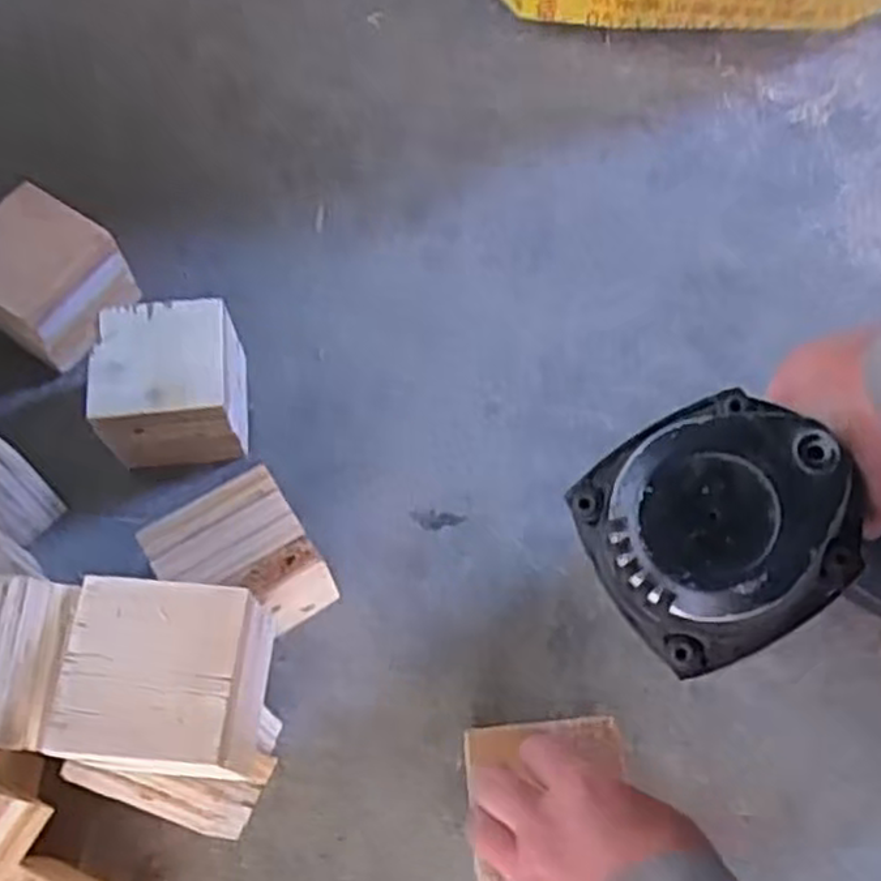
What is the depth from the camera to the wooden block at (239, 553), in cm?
62.8
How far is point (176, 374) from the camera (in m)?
0.647
